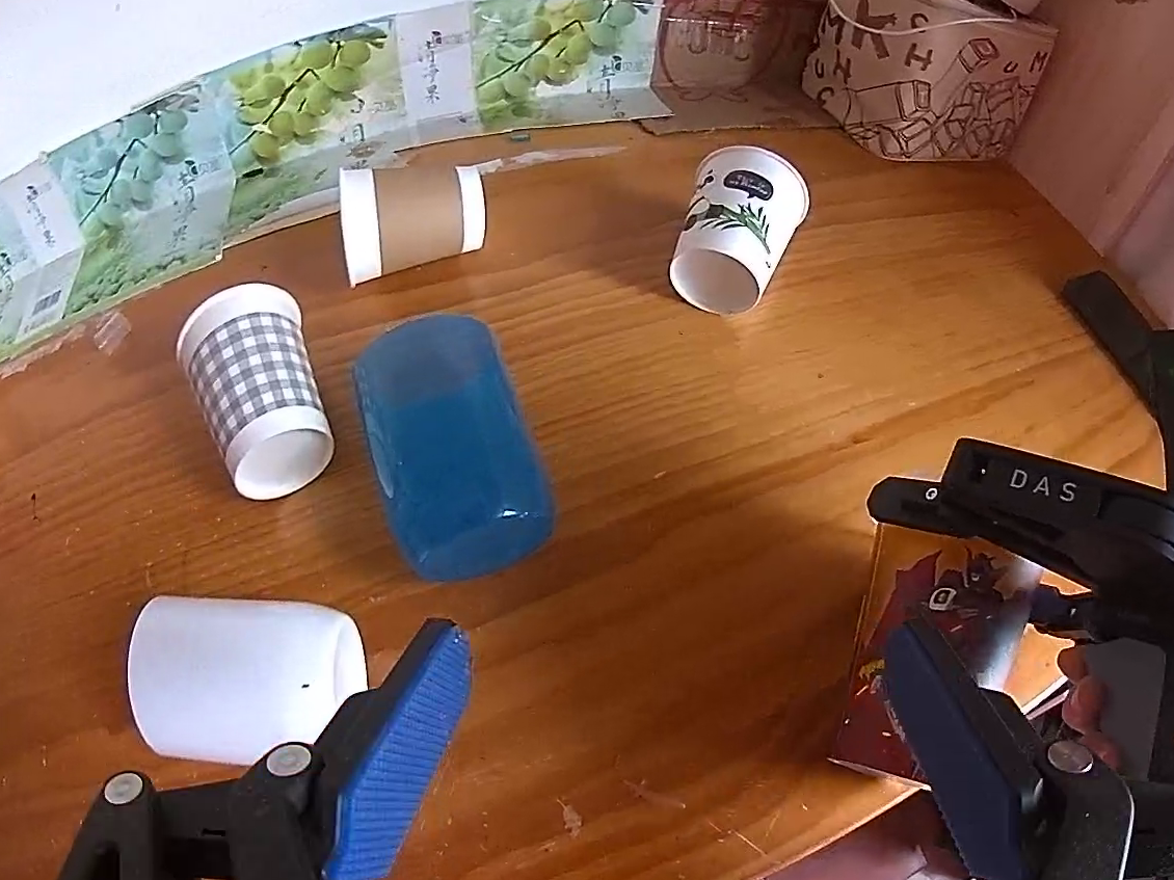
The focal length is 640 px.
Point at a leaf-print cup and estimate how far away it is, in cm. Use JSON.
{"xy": [739, 228], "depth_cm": 32.5}
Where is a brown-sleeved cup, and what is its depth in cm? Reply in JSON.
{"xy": [411, 222], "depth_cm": 31.4}
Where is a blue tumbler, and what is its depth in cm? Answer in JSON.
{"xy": [453, 446], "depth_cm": 23.7}
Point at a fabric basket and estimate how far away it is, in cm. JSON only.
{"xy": [921, 67], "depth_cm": 41.6}
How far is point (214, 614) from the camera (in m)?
0.187
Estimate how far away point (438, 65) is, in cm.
40.6
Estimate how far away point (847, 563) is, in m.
0.291
